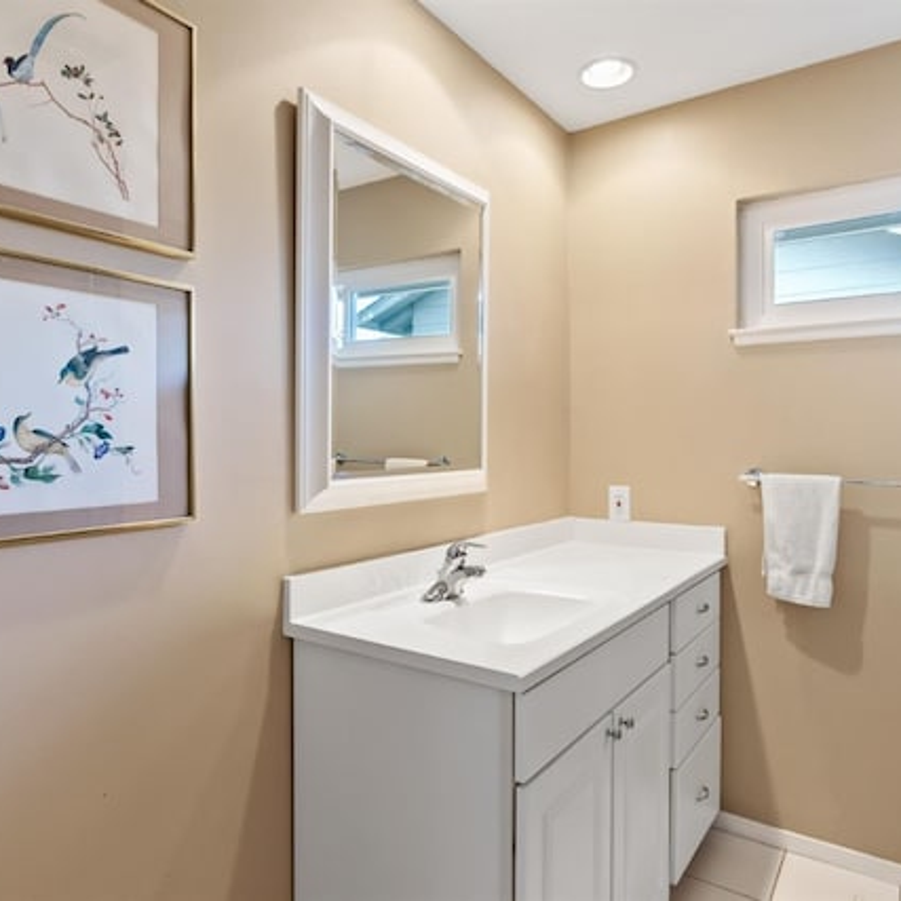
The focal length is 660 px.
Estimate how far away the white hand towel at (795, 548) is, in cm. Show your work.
Endpoints: (800, 474), (795, 604)
Real size ≈ 38.1 cm
Apparent size = √((800 - 795)² + (604 - 474)²) = 130 px
Distance from the camera = focal length × real size / apparent size = 660 × 38.1 / 130 = 193.4 cm
